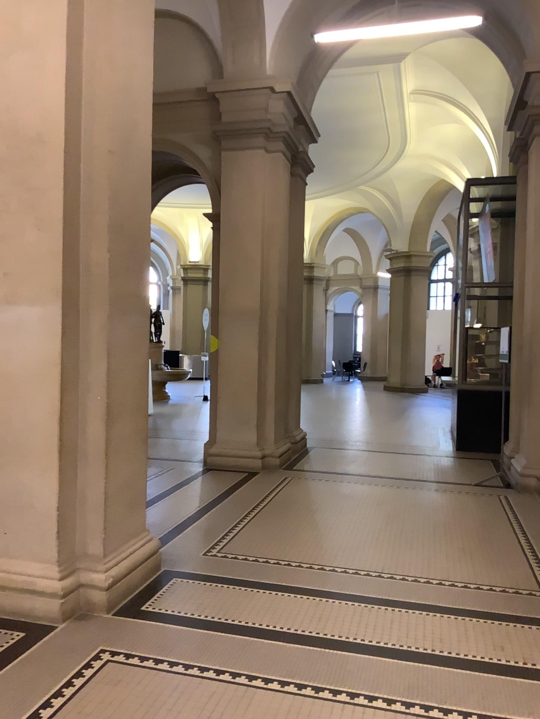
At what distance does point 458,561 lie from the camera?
424 cm

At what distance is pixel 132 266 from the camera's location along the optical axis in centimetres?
368

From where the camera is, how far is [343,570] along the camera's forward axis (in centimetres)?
409

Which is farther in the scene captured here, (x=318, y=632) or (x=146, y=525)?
(x=146, y=525)

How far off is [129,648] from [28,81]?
10.2 feet

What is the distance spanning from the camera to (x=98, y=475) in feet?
11.4

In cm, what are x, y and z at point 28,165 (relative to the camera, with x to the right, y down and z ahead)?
(-137, -106, 341)

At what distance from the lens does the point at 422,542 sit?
15.1ft

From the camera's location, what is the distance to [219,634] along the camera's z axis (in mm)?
3174

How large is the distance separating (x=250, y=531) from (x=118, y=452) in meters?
1.61

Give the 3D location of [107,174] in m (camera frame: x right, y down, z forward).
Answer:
(-0.95, -1.05, 3.52)

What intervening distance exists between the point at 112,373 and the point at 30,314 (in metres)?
0.57

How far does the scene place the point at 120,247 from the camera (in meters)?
3.59

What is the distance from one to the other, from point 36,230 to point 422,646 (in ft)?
10.1

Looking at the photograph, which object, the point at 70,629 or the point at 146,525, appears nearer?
the point at 70,629

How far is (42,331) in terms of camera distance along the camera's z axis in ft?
11.2

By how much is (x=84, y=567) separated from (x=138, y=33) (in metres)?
3.29

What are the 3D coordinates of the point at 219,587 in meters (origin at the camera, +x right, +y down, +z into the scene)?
(-0.31, 1.49, 3.78)

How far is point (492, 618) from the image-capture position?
135 inches

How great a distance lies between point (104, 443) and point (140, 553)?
0.85 meters
